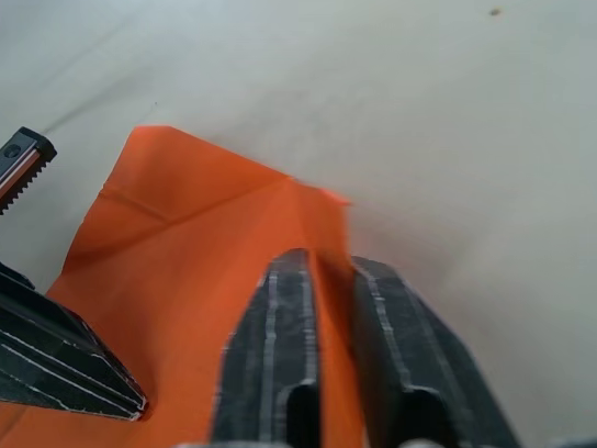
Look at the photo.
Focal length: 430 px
**Tell me if the surface at (344,283) is beyond 20 cm from the camera.**
no

**Next, the distance between the surface at (47,145) and the surface at (189,214). Report lengths in centimetres.**
6 cm

**Farther one, the surface at (358,282) or the surface at (1,320)?**
the surface at (1,320)

**Estimate depth: the surface at (189,214). Report lengths in centimetres.**
17 cm

**Give the depth of the surface at (240,73) relative to the camera. Report lengths in centimetres.**
22 cm

**Say whether the surface at (82,350) sits closer to the lens than the surface at (47,145) does.**
yes

